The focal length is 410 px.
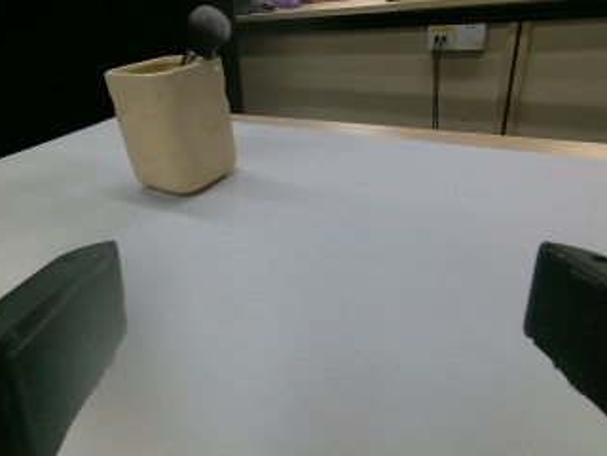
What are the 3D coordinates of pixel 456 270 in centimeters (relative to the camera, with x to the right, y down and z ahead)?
(9.1, 2.5, 24.9)

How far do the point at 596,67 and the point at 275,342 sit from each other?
4.610ft

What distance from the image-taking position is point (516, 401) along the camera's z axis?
173 millimetres

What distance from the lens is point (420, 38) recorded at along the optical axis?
136.0cm

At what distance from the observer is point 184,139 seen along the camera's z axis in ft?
1.13

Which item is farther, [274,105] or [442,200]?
[274,105]

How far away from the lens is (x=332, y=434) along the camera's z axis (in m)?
0.17

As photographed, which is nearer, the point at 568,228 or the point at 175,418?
the point at 175,418

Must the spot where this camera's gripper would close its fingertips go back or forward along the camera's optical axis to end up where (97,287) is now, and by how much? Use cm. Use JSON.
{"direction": "back", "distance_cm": 3.7}

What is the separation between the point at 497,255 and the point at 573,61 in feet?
4.18

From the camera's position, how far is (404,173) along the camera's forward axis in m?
0.37

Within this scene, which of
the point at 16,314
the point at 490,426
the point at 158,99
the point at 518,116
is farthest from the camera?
the point at 518,116

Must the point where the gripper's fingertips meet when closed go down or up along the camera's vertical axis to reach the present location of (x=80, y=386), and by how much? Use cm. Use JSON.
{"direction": "down", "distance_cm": 2.1}

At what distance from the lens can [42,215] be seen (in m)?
0.37

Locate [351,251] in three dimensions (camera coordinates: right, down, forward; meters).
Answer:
(0.032, 0.016, 0.277)

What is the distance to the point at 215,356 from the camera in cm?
20.6

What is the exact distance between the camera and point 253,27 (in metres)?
1.56

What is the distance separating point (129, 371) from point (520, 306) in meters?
0.20

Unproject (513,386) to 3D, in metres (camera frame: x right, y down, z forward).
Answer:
(0.089, 0.068, 0.179)

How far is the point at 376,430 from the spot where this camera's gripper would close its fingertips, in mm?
95

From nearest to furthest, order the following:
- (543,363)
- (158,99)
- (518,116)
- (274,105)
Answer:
(543,363) < (158,99) < (518,116) < (274,105)

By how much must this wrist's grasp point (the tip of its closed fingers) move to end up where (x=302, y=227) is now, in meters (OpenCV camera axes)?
(-0.005, -0.007, 0.197)

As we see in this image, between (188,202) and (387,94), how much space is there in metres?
1.29

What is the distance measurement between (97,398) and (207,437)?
0.06 meters

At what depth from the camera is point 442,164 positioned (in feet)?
1.26

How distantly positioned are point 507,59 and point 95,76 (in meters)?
1.18

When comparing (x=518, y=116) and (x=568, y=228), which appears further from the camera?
(x=518, y=116)
